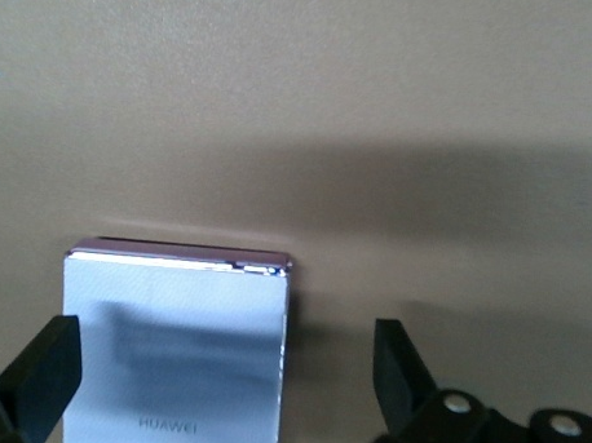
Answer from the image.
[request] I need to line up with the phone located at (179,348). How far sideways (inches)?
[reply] left by 0.7
